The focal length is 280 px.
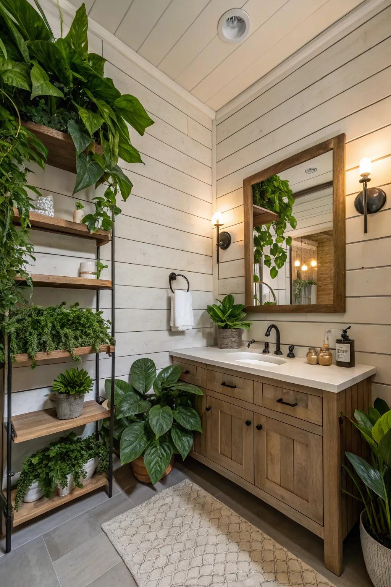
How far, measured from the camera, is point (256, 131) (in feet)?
7.54

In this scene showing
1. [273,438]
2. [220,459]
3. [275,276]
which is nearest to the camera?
[273,438]

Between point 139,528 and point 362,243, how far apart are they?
2.02 meters

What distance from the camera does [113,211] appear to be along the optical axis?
1.65 meters

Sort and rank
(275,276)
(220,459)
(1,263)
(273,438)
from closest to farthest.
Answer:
(1,263) < (273,438) < (220,459) < (275,276)

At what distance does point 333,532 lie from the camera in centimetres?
123

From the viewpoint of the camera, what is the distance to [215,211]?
8.65ft

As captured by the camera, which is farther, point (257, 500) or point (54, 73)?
point (257, 500)

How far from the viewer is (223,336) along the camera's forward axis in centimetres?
229

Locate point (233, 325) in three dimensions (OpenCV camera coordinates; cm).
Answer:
(31, 26, 223)

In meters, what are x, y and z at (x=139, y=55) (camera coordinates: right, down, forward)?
(-0.42, -1.79, 2.09)

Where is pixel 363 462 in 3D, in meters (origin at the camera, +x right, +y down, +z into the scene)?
(0.71, 0.71, 1.17)

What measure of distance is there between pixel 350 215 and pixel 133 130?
5.49ft

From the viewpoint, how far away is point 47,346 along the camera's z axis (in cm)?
136

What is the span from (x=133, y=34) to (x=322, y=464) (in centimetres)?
286

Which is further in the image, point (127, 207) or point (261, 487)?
point (127, 207)

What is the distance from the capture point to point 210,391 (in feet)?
6.13

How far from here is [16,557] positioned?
1.29m

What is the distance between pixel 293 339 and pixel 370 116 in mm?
1465

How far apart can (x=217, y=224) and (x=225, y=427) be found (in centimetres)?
167

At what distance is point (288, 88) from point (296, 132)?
373 millimetres

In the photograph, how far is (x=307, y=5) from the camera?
5.63 feet

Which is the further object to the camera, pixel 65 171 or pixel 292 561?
pixel 65 171
